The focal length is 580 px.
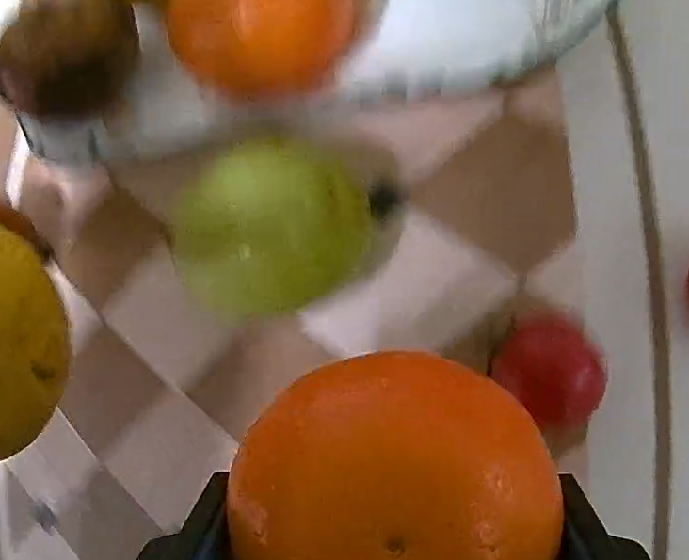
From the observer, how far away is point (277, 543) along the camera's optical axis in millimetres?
85

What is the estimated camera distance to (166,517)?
201 mm

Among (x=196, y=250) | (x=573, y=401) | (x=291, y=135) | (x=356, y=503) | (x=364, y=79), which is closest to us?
(x=356, y=503)

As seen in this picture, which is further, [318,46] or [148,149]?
[148,149]

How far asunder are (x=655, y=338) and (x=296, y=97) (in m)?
0.14

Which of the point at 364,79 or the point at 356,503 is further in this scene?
the point at 364,79

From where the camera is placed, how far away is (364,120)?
0.646ft

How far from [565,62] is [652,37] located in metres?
0.03

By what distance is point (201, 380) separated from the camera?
0.20 m

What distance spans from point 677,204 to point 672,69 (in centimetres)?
4.8

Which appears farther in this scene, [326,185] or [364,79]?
[364,79]

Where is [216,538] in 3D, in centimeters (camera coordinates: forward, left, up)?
(9.1, 2.3, -4.4)

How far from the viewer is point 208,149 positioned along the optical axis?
22.1 centimetres

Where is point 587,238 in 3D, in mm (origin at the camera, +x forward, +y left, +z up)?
(162, -72, 13)

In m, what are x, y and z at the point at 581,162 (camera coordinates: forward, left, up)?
(0.166, -0.072, 0.037)

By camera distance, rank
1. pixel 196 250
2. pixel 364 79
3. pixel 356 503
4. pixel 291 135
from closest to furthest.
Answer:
pixel 356 503
pixel 196 250
pixel 364 79
pixel 291 135

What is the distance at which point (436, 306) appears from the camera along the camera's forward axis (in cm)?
17.6

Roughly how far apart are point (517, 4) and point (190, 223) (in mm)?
127

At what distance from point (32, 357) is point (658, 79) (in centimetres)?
19.5

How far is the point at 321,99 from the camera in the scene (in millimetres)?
185

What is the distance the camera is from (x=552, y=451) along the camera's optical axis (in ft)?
0.51

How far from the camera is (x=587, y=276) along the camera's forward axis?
0.16 m

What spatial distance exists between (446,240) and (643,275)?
0.06 metres
